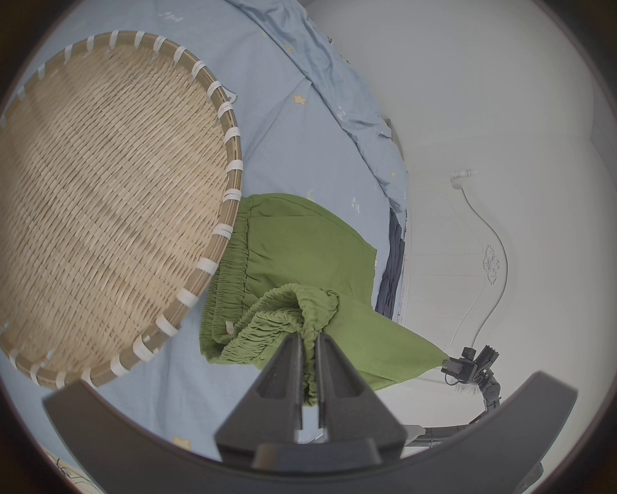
### Depth to the point at 428,135, please.
118 centimeters.

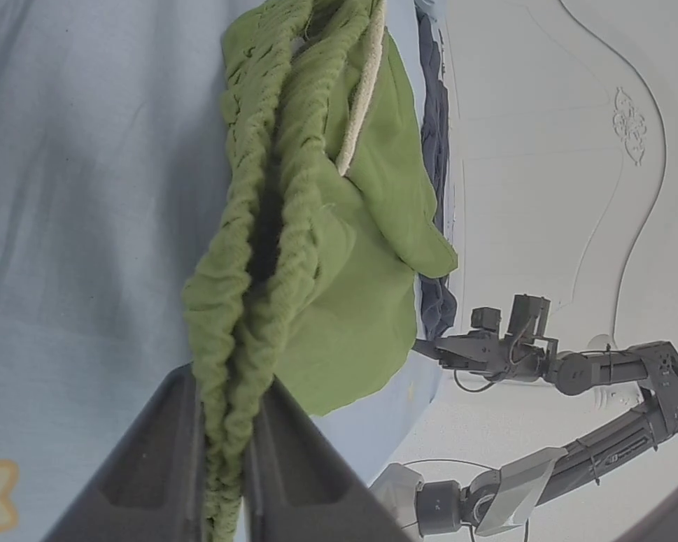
### Depth to the point at 206,153, please.
14 centimeters.

